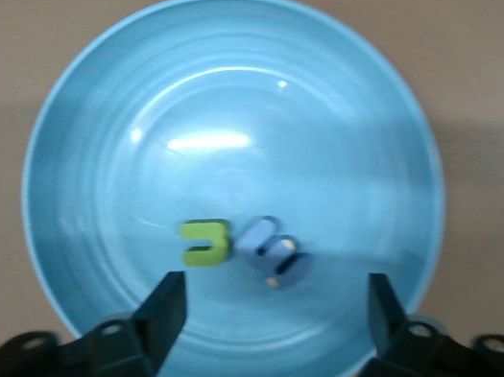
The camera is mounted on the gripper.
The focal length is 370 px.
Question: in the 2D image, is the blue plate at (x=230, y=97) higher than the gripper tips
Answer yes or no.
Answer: Yes.

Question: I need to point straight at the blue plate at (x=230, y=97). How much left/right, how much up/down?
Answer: Left by 1.0 in / up by 3.6 in.

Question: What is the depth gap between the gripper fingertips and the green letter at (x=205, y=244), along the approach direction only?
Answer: Around 1.3 in.

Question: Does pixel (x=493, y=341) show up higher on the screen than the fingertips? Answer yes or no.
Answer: No.

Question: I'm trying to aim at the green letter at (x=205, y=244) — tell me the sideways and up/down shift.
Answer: Left by 1.5 in / up by 0.6 in.

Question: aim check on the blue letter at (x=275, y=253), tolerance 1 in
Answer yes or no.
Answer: Yes.

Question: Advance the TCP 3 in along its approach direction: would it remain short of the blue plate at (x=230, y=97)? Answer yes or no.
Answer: No.

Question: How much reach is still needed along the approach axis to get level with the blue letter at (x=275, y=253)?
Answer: Around 1.1 in.

